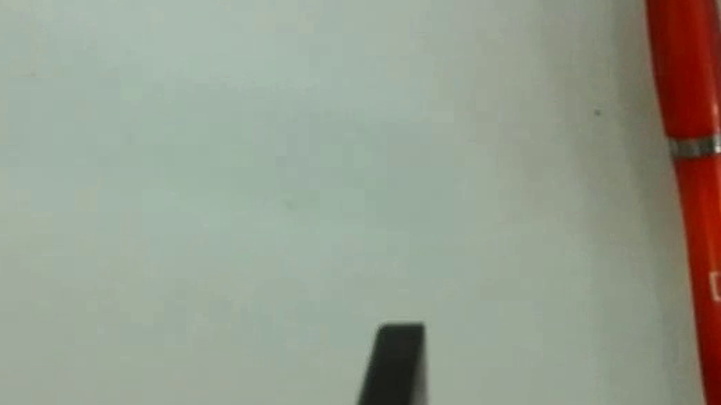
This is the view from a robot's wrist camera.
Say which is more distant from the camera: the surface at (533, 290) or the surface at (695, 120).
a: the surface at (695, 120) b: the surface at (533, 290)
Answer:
b: the surface at (533, 290)
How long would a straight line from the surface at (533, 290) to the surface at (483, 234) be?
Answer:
0.017 metres.
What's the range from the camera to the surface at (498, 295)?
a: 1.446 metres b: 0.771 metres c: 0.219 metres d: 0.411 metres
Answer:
c: 0.219 metres
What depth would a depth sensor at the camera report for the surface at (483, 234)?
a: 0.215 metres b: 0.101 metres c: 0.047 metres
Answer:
a: 0.215 metres
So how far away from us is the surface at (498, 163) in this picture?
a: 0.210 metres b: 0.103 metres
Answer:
a: 0.210 metres
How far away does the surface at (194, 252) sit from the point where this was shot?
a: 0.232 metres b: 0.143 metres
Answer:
a: 0.232 metres
